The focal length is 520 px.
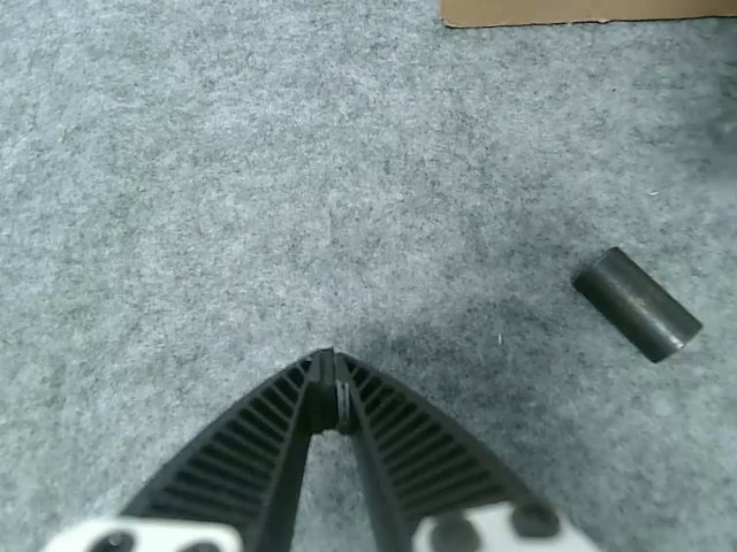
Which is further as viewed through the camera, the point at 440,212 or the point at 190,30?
the point at 190,30

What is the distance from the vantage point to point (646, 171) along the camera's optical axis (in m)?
0.191

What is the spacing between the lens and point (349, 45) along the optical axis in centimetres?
22.3

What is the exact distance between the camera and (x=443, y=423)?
96 mm

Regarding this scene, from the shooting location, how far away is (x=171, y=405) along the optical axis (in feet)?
0.543

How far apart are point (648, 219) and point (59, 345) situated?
207mm

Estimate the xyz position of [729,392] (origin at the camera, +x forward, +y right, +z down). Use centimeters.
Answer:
(16.0, 11.2, 3.6)

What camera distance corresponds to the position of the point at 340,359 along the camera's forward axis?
4.99 inches

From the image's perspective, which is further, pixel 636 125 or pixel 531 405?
pixel 636 125

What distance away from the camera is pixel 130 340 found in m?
0.175

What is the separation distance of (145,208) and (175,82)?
6.1 cm

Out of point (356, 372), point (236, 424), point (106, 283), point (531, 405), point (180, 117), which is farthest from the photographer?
point (180, 117)

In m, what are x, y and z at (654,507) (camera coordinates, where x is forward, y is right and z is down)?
(0.149, 0.082, 0.066)

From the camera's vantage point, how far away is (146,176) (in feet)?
0.655

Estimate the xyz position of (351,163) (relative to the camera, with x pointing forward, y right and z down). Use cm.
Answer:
(19.9, -0.6, -4.3)

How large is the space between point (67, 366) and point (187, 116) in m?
0.105

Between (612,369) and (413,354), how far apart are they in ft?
0.204

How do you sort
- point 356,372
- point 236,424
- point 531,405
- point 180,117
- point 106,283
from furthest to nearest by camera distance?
1. point 180,117
2. point 106,283
3. point 531,405
4. point 356,372
5. point 236,424

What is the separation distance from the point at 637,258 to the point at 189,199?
0.530 ft

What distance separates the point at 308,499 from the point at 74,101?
0.184 meters

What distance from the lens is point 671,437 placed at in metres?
0.156

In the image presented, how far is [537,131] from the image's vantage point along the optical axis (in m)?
0.200

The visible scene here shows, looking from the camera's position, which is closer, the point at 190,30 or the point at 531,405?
the point at 531,405
